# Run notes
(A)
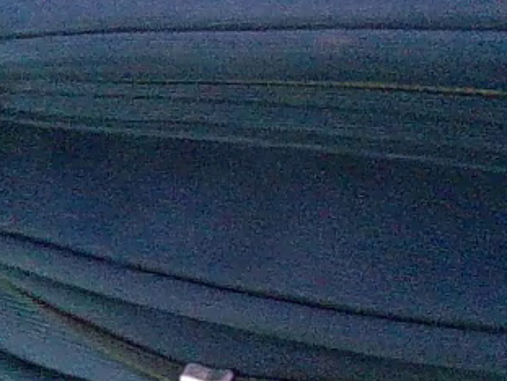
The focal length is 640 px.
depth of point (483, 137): 3.7 in
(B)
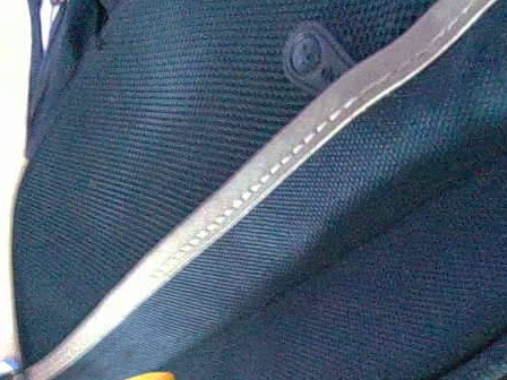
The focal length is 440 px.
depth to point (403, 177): 3.5 in
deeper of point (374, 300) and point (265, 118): Point (265, 118)
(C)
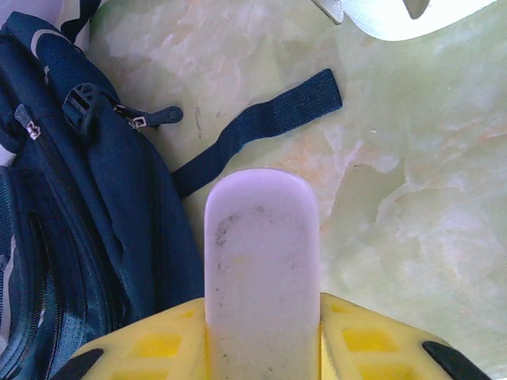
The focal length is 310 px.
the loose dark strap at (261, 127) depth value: 7.7 in
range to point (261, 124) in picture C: 7.7 in
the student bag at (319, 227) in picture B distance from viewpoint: 4.0 in
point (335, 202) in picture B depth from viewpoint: 3.9 in
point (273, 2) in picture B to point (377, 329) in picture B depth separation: 0.9 in
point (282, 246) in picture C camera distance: 2.8 in
